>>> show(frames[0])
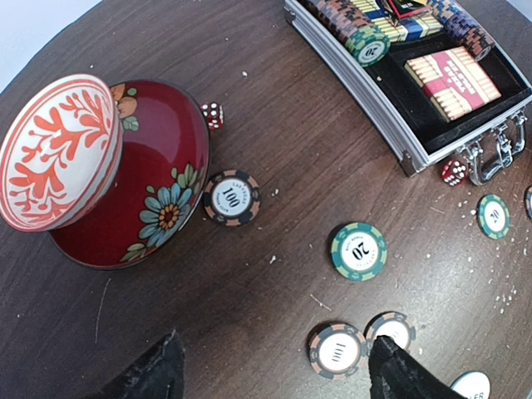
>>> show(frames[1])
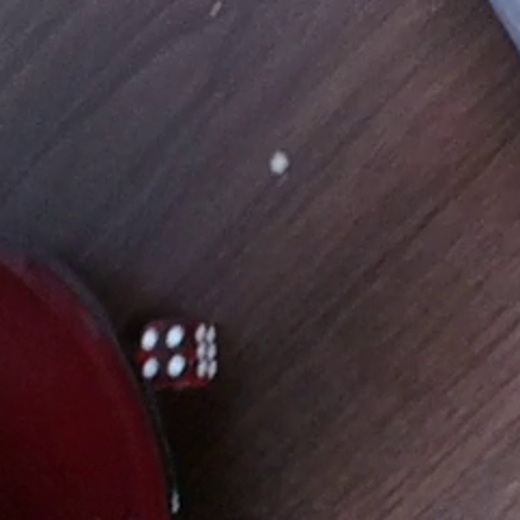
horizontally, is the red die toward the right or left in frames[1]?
left
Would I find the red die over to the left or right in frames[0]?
right
